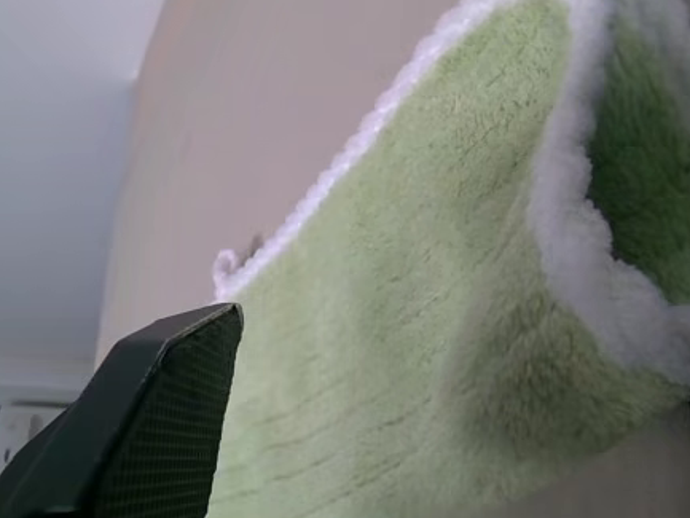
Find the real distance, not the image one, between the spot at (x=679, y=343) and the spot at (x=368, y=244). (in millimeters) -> approximately 84 millimeters
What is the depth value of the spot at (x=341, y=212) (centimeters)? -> approximately 15.9 centimeters
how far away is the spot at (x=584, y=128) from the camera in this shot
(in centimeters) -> approximately 7.8 centimeters
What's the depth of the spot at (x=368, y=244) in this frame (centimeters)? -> approximately 14.4 centimeters
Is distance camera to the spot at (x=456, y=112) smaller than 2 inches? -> no
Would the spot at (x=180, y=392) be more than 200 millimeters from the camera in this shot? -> no
